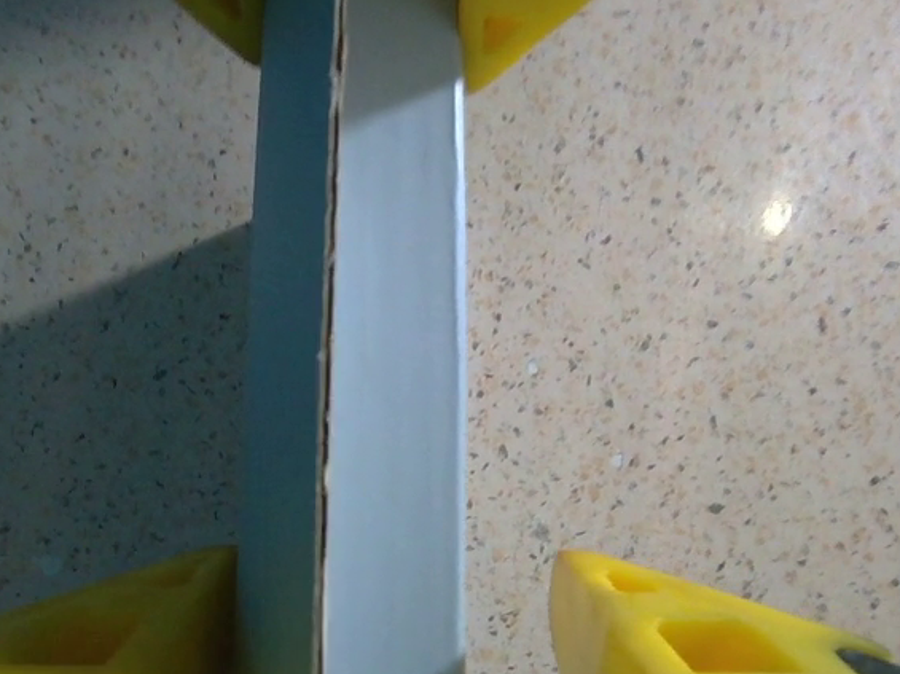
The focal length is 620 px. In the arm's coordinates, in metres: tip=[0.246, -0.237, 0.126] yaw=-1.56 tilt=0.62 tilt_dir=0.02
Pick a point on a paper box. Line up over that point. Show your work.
Paper box: at (392, 357)
Spot straight below the gripper: (400, 583)
Error right in the picture ≈ -0.001 m
Error up in the picture ≈ 0.031 m
Picture right, in the arm's axes = (cos(yaw), sin(yaw)) = (cos(-1.56), sin(-1.56)) = (0.011, -1.000)
Picture up, in the arm's axes = (-sin(yaw), cos(yaw)) = (1.000, 0.011)
Move = error right · picture right + error up · picture up = -0.001 · (0.011, -1.000) + 0.031 · (1.000, 0.011) = (0.031, 0.001) m
Target = tip + move = (0.246, -0.237) + (0.031, 0.001) = (0.277, -0.236) m
Length of the move = √(0.031² + 0.001²) = 0.031 m
Lined up already (within 0.02 m)? 0.031 ≥ 0.02, so no
